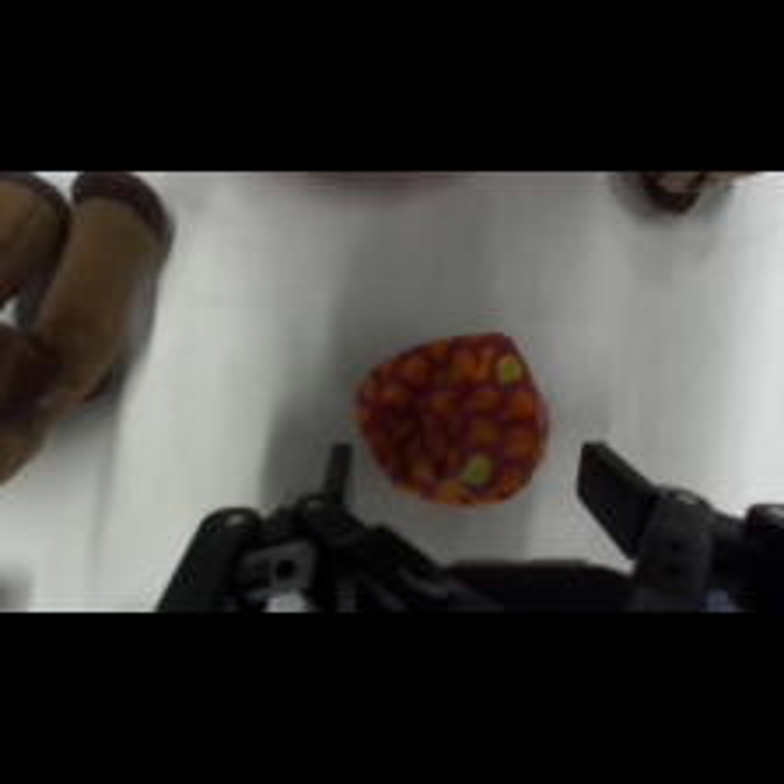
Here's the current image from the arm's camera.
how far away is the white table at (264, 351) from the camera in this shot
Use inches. approximately 7 inches
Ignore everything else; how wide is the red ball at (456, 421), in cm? approximately 6 centimetres
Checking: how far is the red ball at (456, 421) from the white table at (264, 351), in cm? approximately 9 centimetres
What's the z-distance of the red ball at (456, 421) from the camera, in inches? approximately 6 inches
